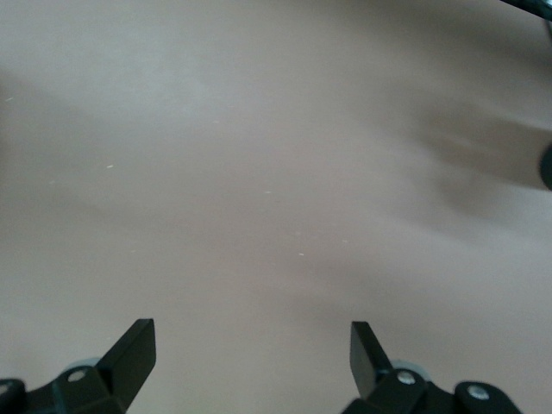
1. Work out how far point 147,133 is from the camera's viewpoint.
About 54.6 centimetres from the camera.
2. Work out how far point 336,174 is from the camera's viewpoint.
About 55.6 centimetres from the camera.
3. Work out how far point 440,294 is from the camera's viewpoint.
About 58.6 centimetres from the camera.
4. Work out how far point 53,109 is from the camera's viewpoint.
About 54.0 centimetres from the camera.
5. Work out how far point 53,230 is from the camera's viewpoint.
About 56.9 centimetres from the camera.
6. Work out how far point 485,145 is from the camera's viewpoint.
About 54.9 centimetres from the camera.
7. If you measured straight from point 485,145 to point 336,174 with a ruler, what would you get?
Somewhere around 25.1 centimetres.
